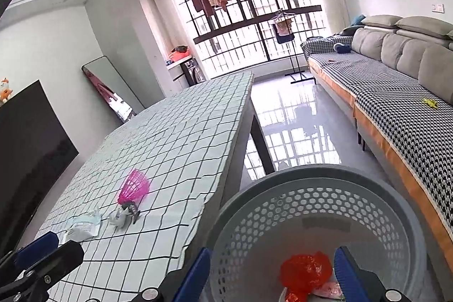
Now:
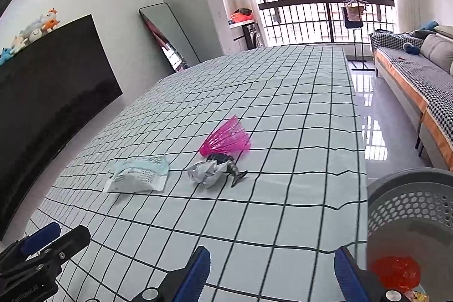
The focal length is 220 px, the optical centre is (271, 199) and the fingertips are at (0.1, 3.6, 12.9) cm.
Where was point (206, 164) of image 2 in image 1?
[115, 211]
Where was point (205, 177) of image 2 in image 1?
[116, 220]
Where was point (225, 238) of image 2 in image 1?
[126, 259]
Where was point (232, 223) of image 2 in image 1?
[130, 249]
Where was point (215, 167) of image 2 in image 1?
[120, 212]
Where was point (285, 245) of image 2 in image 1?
[154, 257]
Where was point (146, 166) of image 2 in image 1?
[86, 219]
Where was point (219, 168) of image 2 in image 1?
[122, 212]
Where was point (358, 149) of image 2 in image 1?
[217, 172]
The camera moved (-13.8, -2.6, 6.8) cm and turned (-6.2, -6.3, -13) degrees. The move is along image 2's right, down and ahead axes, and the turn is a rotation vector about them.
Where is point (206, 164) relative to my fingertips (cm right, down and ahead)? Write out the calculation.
Same point in image 1: (115, 211)
Lens distortion: too large to triangulate
Depth by eye ≈ 24.2 cm
Right of the camera ≈ -7.5 cm
Down from the camera ≈ -4.0 cm
Offset = (right, down, depth) - fingertips = (-7.5, -4.0, 24.2) - (0.1, 3.6, 12.9) = (-7.6, -7.6, 11.3) cm
Is that point where the fingertips would close? no
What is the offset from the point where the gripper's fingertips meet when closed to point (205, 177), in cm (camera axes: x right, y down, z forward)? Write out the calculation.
Same point in image 1: (116, 220)
Lens distortion: too large to triangulate
Depth by eye ≈ 24.2 cm
Right of the camera ≈ -7.6 cm
Down from the camera ≈ -2.5 cm
Offset = (right, down, depth) - fingertips = (-7.6, -2.5, 24.2) - (0.1, 3.6, 12.9) = (-7.7, -6.1, 11.3) cm
Is that point where the fingertips would close? no
